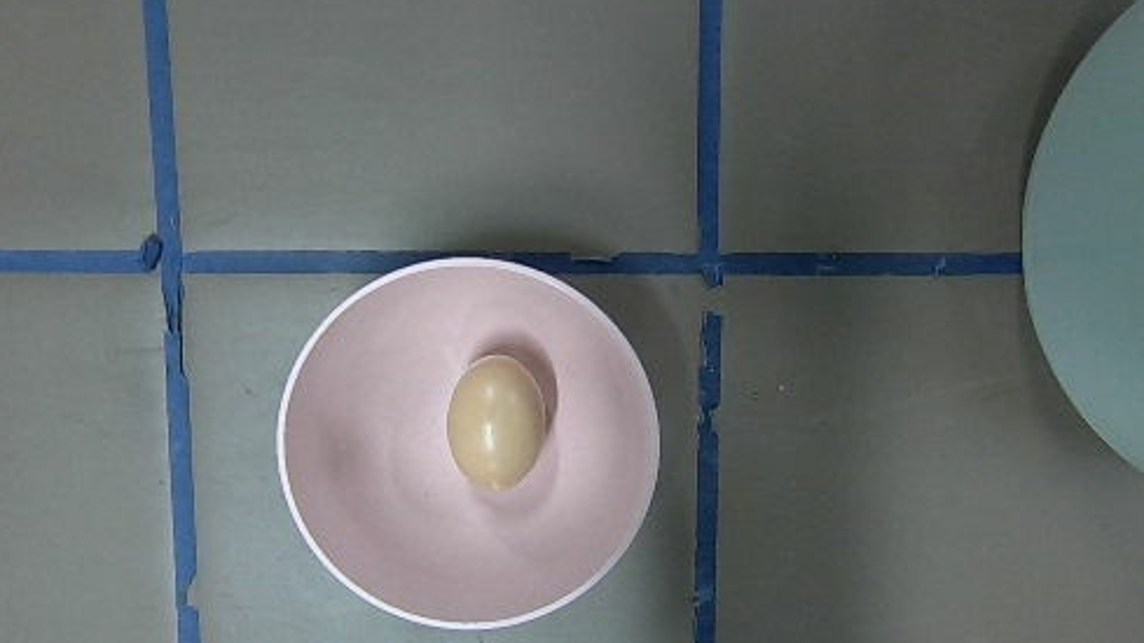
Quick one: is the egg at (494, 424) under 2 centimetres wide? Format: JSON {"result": false}
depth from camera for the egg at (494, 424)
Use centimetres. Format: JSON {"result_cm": 45.7}
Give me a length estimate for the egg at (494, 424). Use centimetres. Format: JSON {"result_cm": 5.9}
